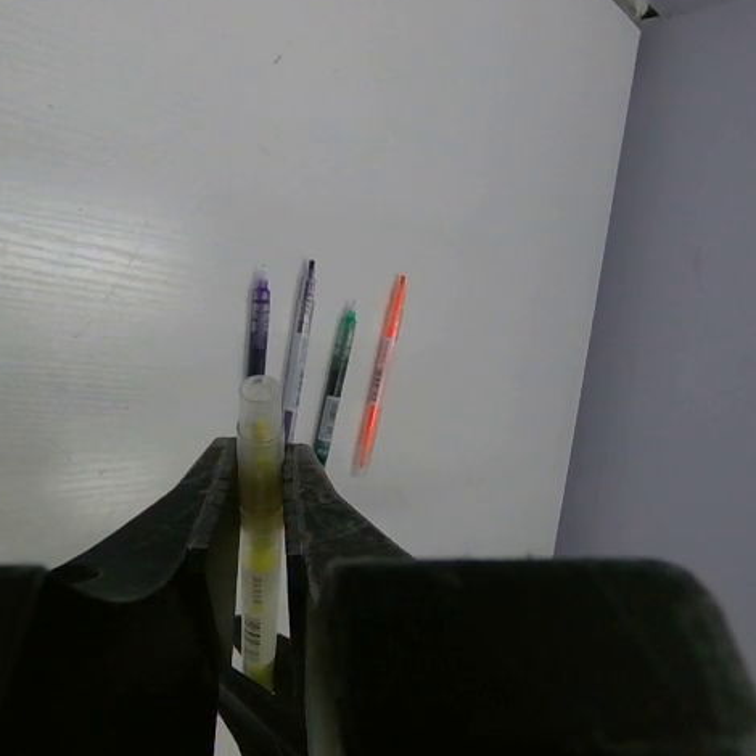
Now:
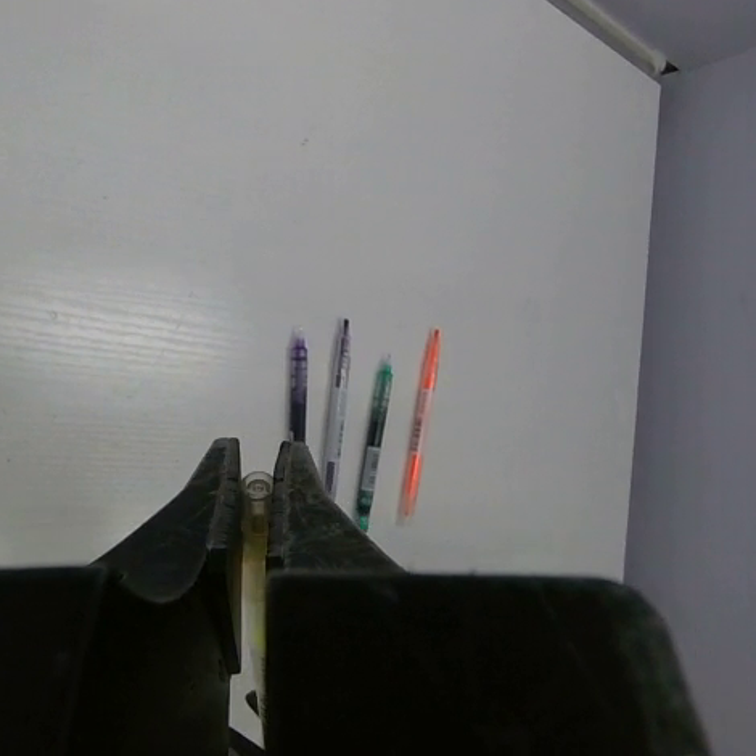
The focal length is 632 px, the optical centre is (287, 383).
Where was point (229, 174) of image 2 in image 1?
[193, 89]
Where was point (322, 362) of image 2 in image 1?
[284, 305]
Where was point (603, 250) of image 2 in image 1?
[570, 201]
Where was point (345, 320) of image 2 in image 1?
[310, 262]
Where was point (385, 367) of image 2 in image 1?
[349, 313]
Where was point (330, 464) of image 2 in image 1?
[287, 413]
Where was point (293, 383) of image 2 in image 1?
[253, 327]
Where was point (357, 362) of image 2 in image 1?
[320, 307]
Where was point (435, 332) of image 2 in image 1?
[401, 278]
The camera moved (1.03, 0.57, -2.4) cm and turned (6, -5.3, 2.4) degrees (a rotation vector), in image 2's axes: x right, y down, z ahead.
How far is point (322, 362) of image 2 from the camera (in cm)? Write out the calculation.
Same point in image 1: (284, 305)
Lens distortion: small
Without the rotation = (284, 305) rotated by (-6, 5.3, -2.4) degrees = (341, 370)
Shift in x = 341 - 322 = 19 px
Pixels from centre = 341 - 287 = 54 px
Depth = (focal length * move right - pixels from centre * move ahead) / shift = (632 * 1.03 - 54 * (-2.4)) / 19 = (650.96 - (-129.6)) / 19 = 780.56 / 19 = 41.1 cm
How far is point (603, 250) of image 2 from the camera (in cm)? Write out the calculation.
Same point in image 1: (570, 201)
Lens distortion: small
Without the rotation = (570, 201) rotated by (-6, 5.3, -2.4) degrees = (628, 251)
Shift in x = 628 - 603 = 25 px
Pixels from centre = 628 - 287 = 341 px
Depth = (focal length * move right - pixels from centre * move ahead) / shift = (632 * 1.03 - 341 * (-2.4)) / 25 = (650.96 - (-818.4)) / 25 = 1469.36 / 25 = 58.8 cm
